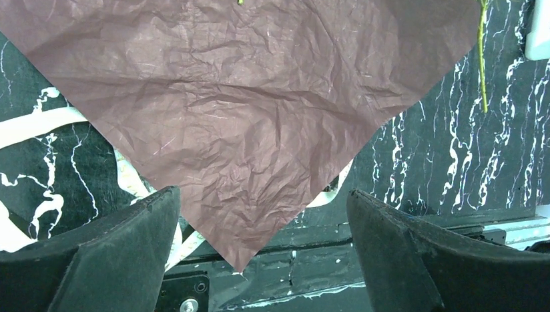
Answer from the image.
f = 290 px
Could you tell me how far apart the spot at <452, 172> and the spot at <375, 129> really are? Around 21.1 centimetres.
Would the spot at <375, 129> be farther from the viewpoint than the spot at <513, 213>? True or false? False.
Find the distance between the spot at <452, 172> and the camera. Around 50.3 centimetres.
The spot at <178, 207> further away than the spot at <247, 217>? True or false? False.
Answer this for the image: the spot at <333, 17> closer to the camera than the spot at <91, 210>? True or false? False.
